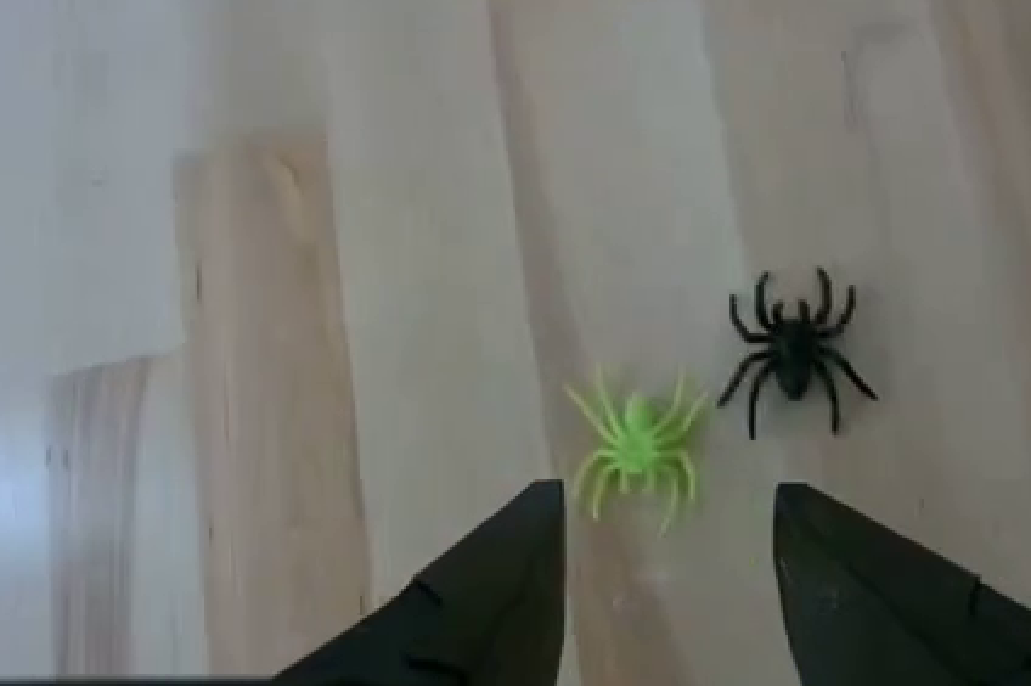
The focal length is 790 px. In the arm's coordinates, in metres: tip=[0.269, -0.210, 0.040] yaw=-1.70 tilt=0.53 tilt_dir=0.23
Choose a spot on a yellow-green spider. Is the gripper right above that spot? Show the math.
Yellow-green spider: at (638, 443)
Spot straight below the gripper: (700, 511)
Gap right in the picture ≈ -0.012 m
Gap up in the picture ≈ 0.014 m
Picture right, in the arm's axes = (cos(yaw), sin(yaw)) = (cos(-1.70), sin(-1.70)) = (-0.129, -0.992)
Picture up, in the arm's axes = (-sin(yaw), cos(yaw)) = (0.992, -0.129)
Move = gap right * picture right + gap up * picture up = -0.012 * (-0.129, -0.992) + 0.014 * (0.992, -0.129) = (0.015, 0.010) m
Target = tip + move = (0.269, -0.210) + (0.015, 0.010) = (0.284, -0.200) m
Length of the move = sqrt(0.015^2 + 0.010^2) = 0.018 m
Lined up (within 0.02 m)? 0.018 < 0.02, so yes
